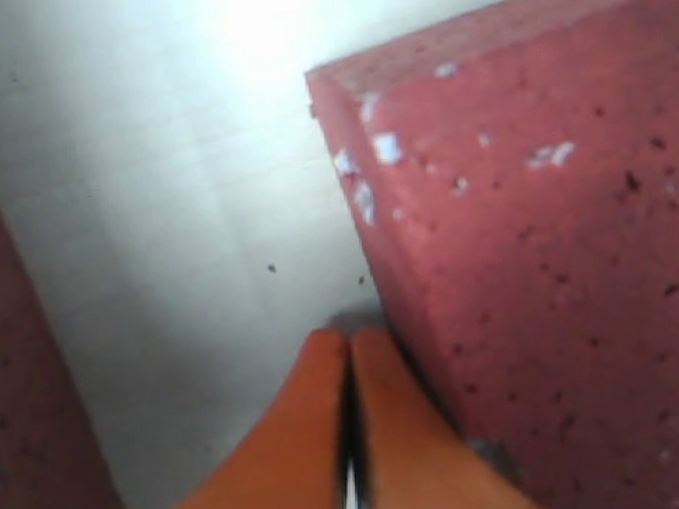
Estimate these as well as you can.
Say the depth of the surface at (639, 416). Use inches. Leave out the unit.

3.6

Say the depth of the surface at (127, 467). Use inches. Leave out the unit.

5.1

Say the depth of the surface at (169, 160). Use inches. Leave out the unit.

4.5

